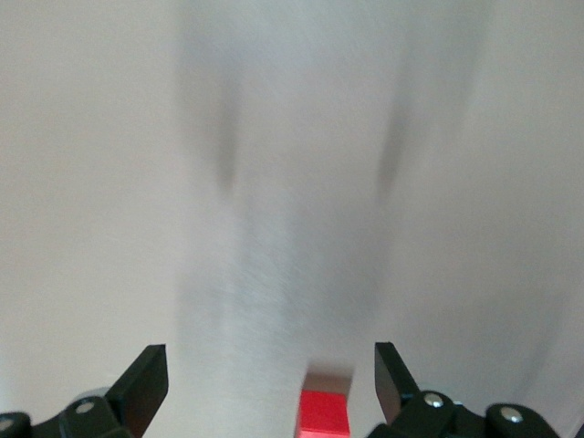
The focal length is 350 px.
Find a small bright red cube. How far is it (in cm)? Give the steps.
Pixel: (323, 419)
Opposite edges: (298, 414), (347, 414)
Span in the image = 347 − 298 = 49 px
Actual span ≈ 3.6 cm
Depth = focal length × actual span / span in the image = 350 × 3.6 / 49 = 25.7 cm
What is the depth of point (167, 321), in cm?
25.3
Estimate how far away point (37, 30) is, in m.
0.18
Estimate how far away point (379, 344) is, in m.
0.14
